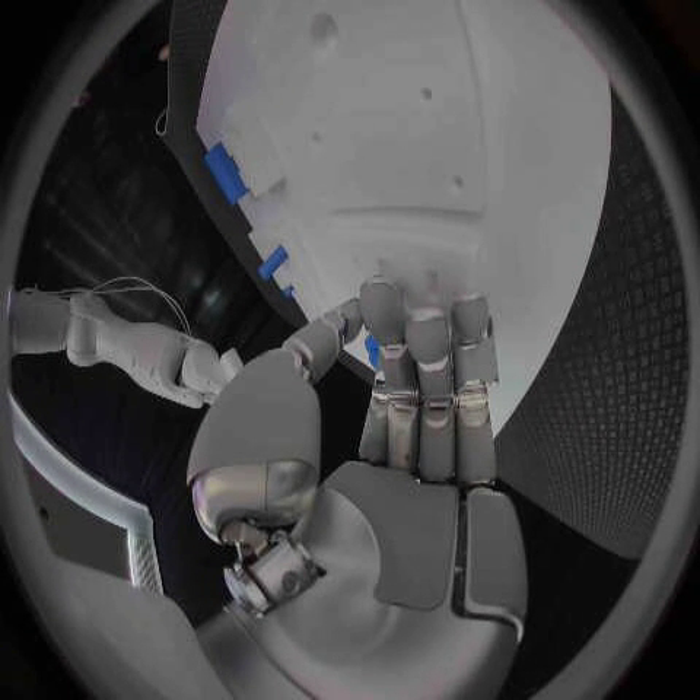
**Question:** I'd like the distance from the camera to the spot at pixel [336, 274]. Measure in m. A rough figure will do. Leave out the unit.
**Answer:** 0.20

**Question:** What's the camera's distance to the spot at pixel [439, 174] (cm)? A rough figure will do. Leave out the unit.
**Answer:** 7

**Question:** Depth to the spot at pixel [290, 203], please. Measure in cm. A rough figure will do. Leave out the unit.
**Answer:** 17

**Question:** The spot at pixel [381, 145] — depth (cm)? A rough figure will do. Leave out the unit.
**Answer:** 7

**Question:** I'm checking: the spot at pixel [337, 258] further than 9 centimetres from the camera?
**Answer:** yes

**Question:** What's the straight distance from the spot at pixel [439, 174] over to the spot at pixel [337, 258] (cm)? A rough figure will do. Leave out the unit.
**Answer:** 12

